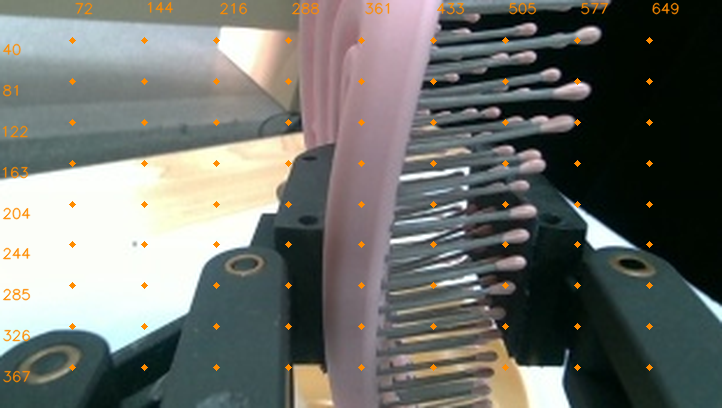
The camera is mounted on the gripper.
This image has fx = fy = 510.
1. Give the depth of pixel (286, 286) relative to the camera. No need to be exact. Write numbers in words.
Three inches.
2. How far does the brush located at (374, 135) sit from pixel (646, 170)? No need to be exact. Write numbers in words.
Forty-five inches.
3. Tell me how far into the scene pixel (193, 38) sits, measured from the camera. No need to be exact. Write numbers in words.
Eighty-five inches.
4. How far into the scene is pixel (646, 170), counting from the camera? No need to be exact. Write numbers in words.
Forty-one inches.
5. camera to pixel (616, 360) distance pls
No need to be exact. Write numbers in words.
Three inches.
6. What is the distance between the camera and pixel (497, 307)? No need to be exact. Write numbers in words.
Four inches.
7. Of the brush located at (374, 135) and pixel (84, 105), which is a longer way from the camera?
Pixel (84, 105).
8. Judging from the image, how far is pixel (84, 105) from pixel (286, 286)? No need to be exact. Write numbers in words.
Sixty-nine inches.
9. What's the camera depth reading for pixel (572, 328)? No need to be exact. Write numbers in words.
Three inches.
